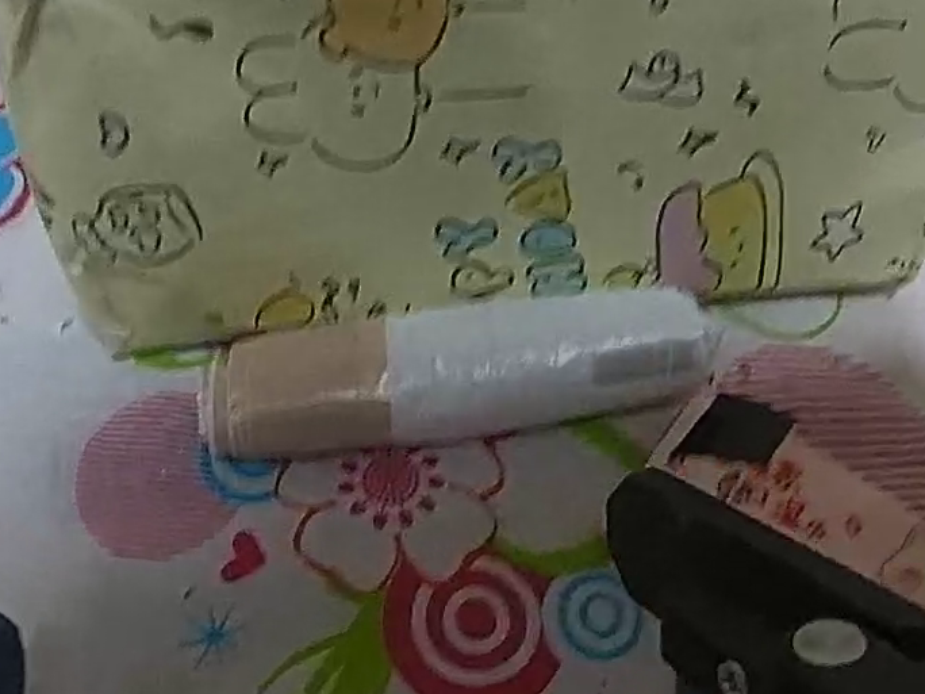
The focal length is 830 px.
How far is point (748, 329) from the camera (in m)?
0.171
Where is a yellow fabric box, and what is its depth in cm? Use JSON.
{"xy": [476, 88], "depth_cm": 12.5}
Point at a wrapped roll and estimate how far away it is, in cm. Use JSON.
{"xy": [463, 372], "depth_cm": 14.6}
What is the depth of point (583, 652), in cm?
12.7
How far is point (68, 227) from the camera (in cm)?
14.1
